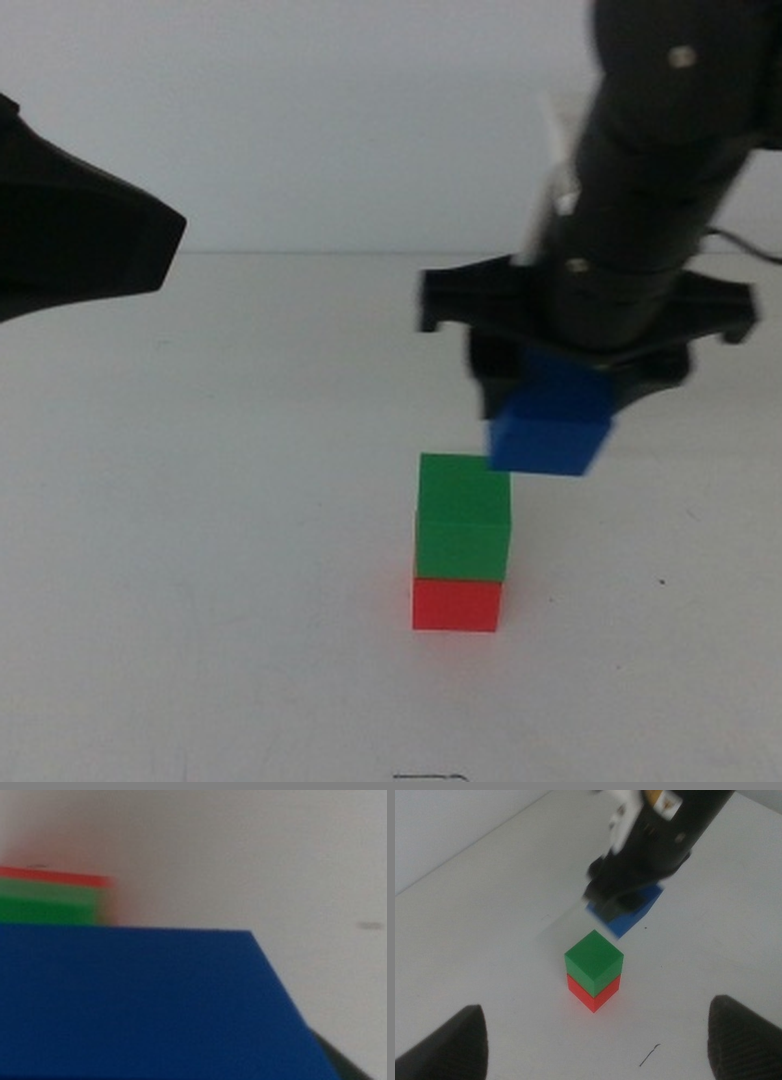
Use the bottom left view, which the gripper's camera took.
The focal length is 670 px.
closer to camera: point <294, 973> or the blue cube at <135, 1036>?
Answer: the blue cube at <135, 1036>
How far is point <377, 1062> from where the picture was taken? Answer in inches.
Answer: about 11 in
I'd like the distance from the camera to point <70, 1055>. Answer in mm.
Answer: about 93 mm
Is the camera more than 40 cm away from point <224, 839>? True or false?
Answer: false
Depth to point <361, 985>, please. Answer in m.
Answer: about 0.28 m
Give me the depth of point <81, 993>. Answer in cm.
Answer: about 11 cm
